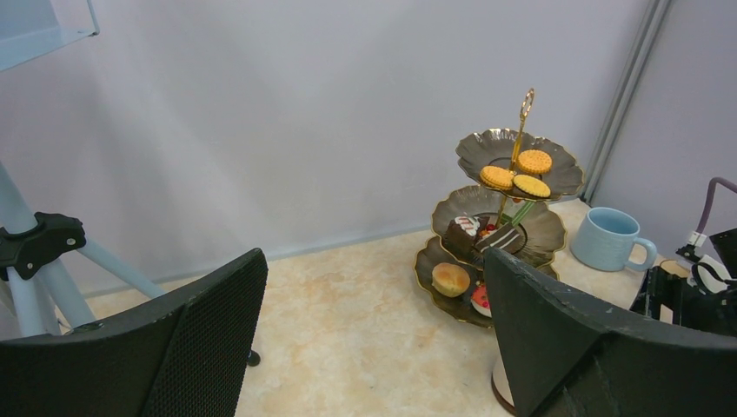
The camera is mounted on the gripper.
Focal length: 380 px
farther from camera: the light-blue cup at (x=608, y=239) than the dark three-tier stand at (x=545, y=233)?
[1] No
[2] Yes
[2] Yes
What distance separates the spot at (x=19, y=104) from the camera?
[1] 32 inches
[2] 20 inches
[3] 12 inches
[2] 20 inches
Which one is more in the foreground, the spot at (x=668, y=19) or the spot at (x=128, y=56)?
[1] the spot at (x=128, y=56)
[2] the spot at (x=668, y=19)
[1] the spot at (x=128, y=56)
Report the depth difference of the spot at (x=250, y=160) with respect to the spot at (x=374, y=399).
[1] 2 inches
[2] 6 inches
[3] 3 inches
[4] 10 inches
[2] 6 inches
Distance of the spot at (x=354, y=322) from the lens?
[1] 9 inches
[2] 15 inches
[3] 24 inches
[3] 24 inches
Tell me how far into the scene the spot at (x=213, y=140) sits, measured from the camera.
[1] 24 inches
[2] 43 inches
[1] 24 inches
